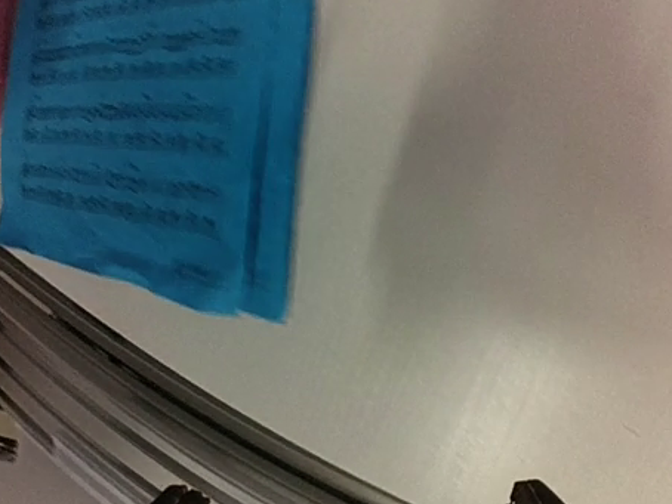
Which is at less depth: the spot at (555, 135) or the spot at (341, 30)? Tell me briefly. The spot at (555, 135), I think.
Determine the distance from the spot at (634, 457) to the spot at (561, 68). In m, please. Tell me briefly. Around 0.151 m.
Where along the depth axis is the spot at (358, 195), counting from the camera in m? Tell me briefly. It's about 0.197 m away.
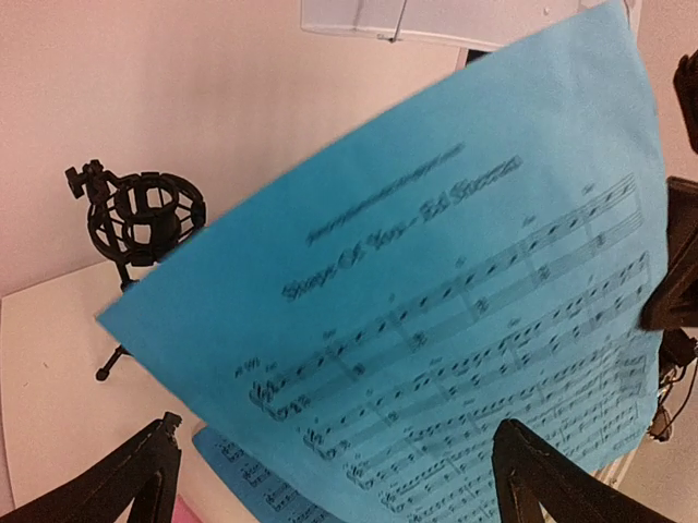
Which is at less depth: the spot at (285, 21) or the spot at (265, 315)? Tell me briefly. The spot at (265, 315), I think.
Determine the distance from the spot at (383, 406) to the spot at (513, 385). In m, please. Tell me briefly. Around 0.050 m.
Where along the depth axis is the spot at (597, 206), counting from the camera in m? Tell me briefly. It's about 0.098 m away.
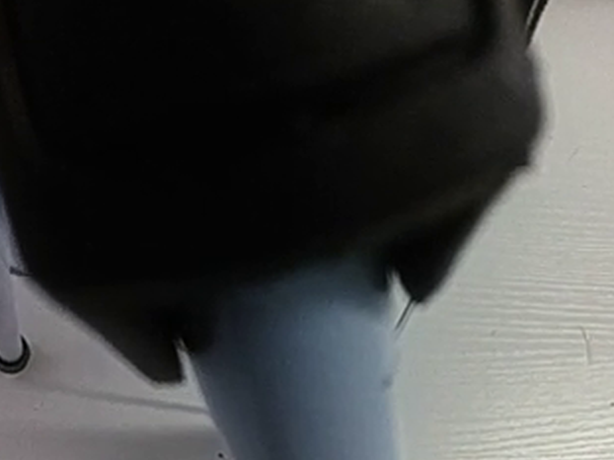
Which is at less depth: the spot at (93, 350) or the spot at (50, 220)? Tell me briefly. The spot at (50, 220), I think.
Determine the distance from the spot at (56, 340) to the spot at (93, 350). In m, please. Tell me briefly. Around 0.021 m.
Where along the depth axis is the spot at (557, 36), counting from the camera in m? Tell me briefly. It's about 0.386 m away.
